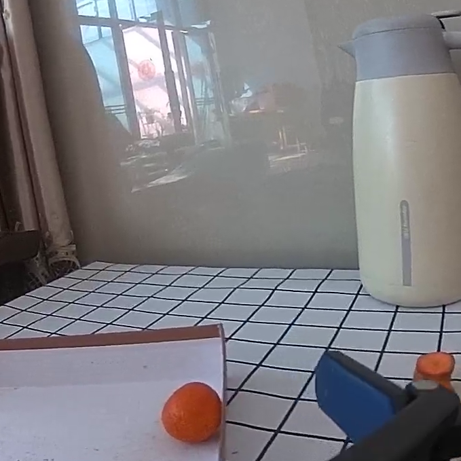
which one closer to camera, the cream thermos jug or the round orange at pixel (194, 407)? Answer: the round orange
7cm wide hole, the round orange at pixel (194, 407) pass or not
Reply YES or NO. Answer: YES
